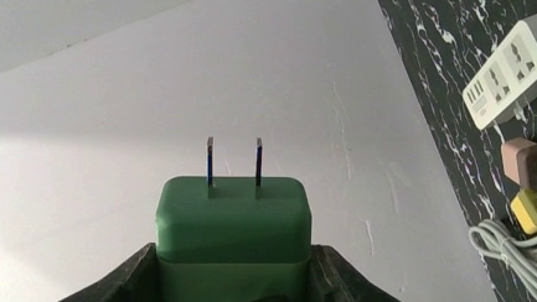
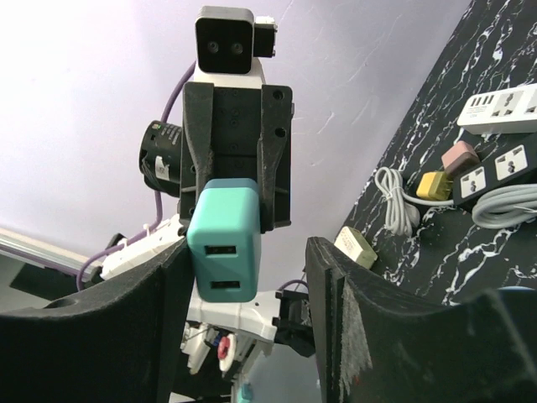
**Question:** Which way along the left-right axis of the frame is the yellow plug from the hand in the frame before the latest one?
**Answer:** right

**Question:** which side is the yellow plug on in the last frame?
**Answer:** right

